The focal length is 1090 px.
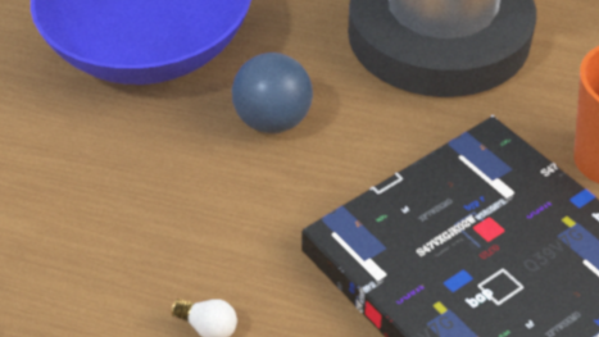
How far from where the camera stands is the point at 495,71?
78.6cm

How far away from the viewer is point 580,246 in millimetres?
682

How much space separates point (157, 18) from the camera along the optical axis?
850 millimetres

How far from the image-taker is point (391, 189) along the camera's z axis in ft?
2.334

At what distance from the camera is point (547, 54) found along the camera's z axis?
82.9 centimetres

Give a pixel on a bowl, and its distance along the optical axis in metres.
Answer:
[141,3], 0.860 metres

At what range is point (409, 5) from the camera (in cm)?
78.1

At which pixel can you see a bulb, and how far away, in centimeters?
(207, 318), 64.2 centimeters

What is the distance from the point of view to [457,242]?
68.3 cm

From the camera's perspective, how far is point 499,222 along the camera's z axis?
0.694m

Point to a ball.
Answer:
(272,92)
